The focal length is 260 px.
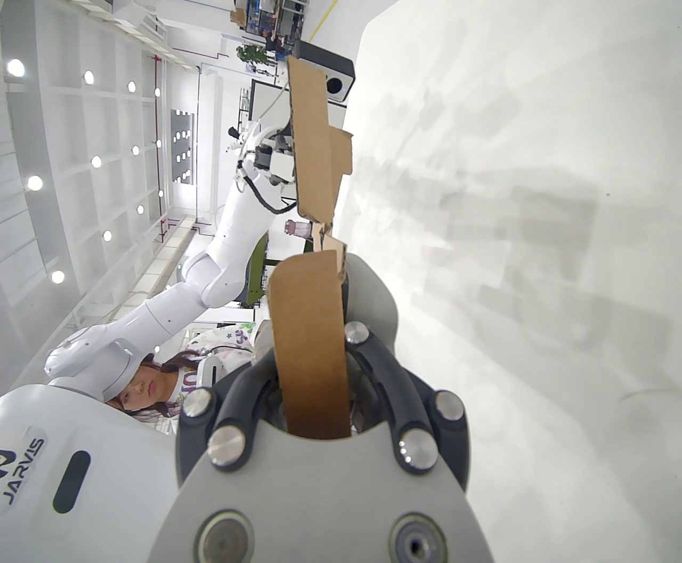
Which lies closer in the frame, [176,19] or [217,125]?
[176,19]

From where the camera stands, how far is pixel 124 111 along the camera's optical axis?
4488 mm

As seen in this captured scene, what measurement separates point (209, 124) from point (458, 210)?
6348 millimetres

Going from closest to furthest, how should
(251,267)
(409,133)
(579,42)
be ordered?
(579,42) < (409,133) < (251,267)

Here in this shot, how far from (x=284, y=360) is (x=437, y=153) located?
29.4 centimetres

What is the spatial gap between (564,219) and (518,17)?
7.02 inches

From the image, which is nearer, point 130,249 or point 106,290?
point 106,290

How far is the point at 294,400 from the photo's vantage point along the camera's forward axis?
81 millimetres

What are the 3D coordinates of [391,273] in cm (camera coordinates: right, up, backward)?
(8.2, -1.0, -37.6)

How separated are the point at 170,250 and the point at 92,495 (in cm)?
641.8

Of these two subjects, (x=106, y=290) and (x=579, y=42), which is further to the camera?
(x=106, y=290)

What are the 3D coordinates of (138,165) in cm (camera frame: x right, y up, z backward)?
(-416.0, 211.9, -511.5)

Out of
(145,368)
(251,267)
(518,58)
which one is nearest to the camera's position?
(518,58)

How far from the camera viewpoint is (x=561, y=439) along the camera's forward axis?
15.2cm

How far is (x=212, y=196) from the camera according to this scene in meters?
5.768

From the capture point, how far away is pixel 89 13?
3102 millimetres

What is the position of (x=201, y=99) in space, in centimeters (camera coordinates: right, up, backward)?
(-273.0, 338.5, -495.5)

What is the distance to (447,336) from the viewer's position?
262mm

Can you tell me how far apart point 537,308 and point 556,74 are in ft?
0.554

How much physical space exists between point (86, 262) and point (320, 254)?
596.1 cm

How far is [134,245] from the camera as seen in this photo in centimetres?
523.5

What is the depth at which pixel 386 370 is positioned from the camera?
3.00 inches

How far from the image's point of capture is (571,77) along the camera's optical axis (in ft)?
0.504
